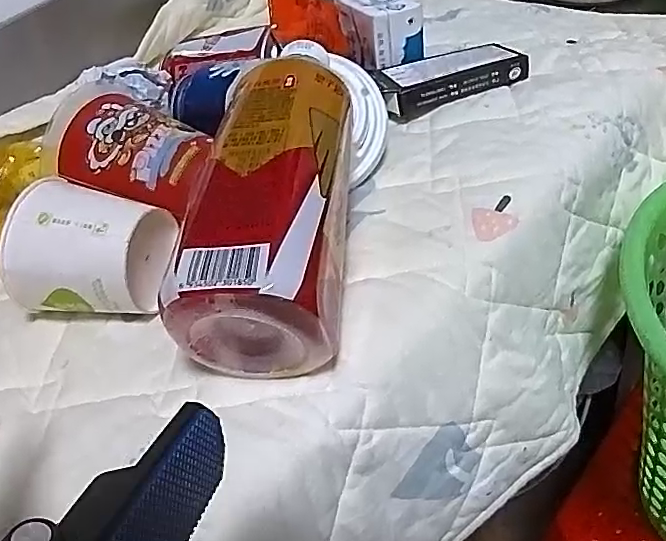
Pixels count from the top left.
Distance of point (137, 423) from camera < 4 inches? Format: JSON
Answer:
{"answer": false}
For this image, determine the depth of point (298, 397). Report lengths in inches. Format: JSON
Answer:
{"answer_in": 10.0}
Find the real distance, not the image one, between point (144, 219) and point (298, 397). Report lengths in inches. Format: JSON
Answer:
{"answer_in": 4.4}
